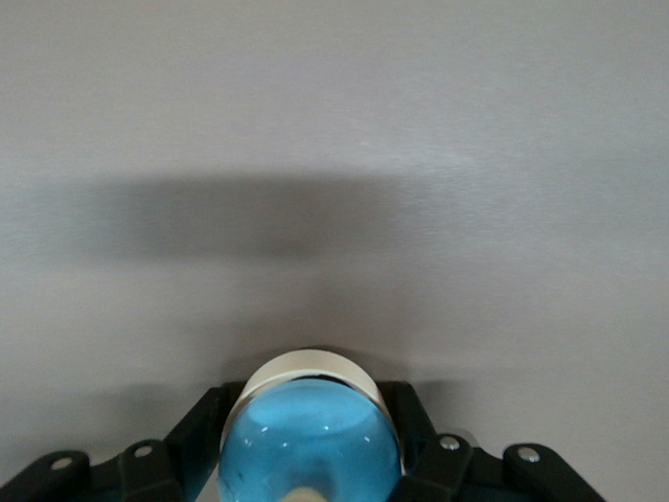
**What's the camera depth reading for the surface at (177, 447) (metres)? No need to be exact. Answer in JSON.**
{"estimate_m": 0.11}

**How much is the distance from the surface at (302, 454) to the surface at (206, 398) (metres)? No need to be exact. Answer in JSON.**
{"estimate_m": 0.05}

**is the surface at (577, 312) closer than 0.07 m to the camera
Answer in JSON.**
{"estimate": false}

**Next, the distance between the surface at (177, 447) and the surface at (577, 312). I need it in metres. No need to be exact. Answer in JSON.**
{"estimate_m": 0.14}

